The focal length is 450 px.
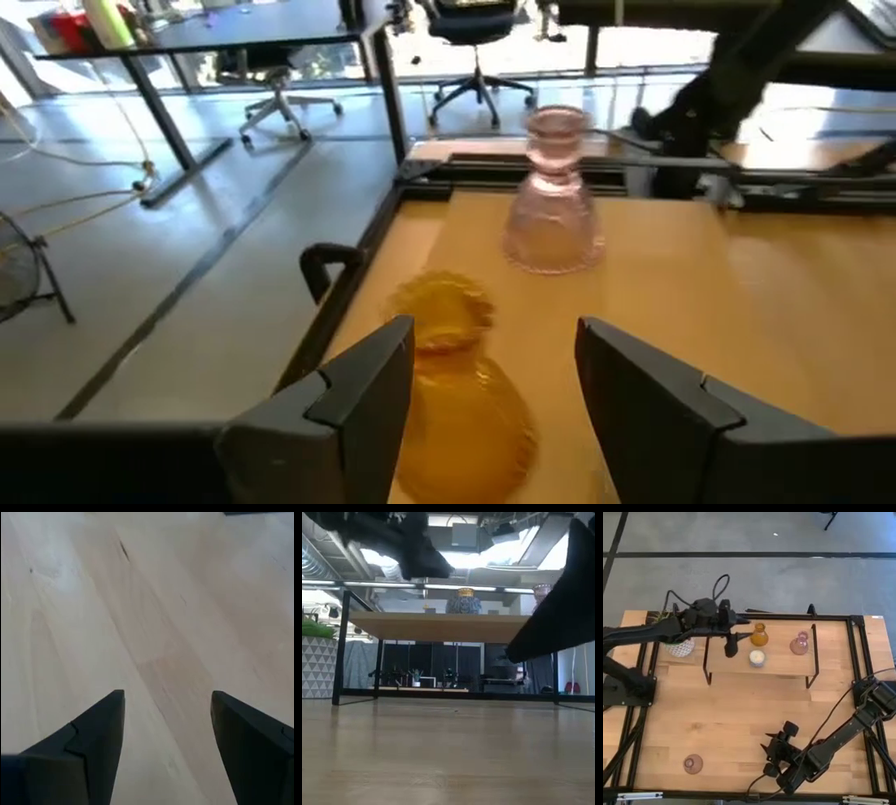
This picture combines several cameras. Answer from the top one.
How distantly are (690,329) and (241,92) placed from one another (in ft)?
13.036

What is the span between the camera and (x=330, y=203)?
225.6 cm

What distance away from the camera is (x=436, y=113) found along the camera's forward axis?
9.416 feet

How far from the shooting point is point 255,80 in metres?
2.811

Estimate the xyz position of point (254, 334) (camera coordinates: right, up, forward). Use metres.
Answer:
(-0.715, -0.278, 1.630)

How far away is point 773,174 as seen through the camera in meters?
0.545

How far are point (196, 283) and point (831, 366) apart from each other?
205.3 centimetres

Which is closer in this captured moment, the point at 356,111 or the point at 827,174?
the point at 827,174

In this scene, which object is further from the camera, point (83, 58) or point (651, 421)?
point (83, 58)

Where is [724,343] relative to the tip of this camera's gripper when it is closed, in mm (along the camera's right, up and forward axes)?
(233, -58, 292)

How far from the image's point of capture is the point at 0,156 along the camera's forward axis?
3139 millimetres

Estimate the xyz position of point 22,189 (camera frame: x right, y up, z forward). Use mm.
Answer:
(-2596, 415, 2715)

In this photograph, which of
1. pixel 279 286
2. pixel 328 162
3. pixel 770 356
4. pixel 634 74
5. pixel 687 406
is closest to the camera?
pixel 687 406

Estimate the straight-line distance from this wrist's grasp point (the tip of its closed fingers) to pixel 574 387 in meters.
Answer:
0.304

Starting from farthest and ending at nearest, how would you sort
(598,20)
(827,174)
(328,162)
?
(328,162), (598,20), (827,174)

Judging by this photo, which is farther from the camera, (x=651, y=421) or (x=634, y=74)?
(x=634, y=74)

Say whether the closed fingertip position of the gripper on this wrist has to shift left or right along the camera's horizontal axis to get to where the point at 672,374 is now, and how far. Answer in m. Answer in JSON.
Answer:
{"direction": "right", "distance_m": 0.026}

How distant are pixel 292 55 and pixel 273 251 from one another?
1438mm

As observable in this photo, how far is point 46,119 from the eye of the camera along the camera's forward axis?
3.636 meters

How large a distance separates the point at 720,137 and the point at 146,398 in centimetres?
171.6

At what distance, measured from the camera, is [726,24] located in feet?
2.497

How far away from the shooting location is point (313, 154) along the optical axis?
8.808 ft

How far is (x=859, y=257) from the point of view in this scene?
1.516 ft

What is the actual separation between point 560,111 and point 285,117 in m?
3.141

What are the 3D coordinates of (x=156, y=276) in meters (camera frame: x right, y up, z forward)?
(-1.283, -0.085, 1.947)

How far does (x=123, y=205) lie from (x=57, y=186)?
63.8 cm

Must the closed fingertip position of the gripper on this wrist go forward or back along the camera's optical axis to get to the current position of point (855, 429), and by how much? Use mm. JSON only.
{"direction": "forward", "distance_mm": 224}
